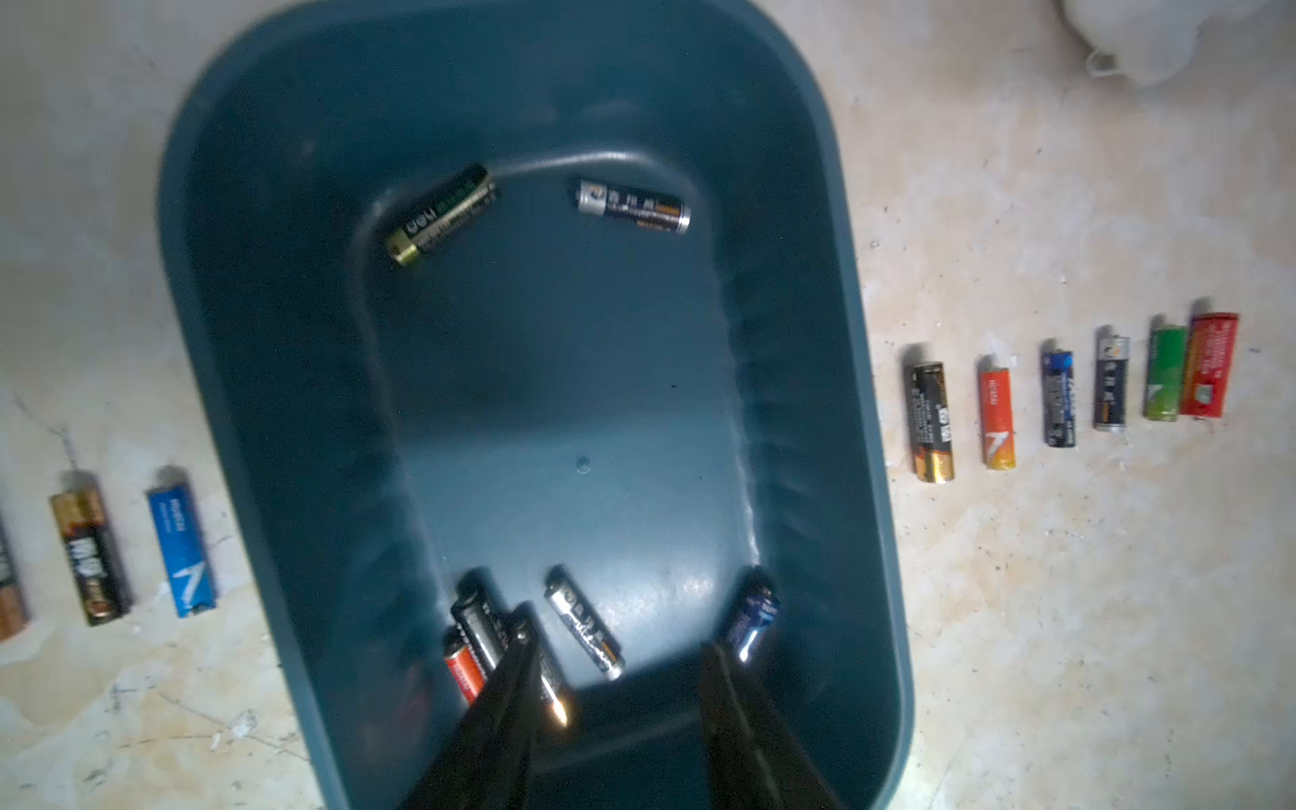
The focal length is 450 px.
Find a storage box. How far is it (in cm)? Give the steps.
Location: (231, 351)
Edges: (218, 457), (870, 368)
Size in pixels = √((870 - 218)² + (457 - 368)²) = 658 px
Physical size ≈ 16.5 cm
Distance from the camera = focal length · physical size / size in pixels = 450 · 16.5 / 658 = 11.3 cm
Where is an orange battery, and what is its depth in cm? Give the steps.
Location: (997, 410)
Edges: (994, 368), (999, 469)
Size in pixels = √((999 - 994)² + (469 - 368)²) = 101 px
Physical size ≈ 4.4 cm
Distance from the camera = focal length · physical size / size in pixels = 450 · 4.4 / 101 = 19.6 cm
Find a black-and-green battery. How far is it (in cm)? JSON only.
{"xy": [441, 214], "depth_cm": 15.6}
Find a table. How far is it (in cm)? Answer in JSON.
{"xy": [1052, 630], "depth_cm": 22.6}
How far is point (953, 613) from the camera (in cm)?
21.5
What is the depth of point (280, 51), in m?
0.10
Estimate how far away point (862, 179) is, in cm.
19.4
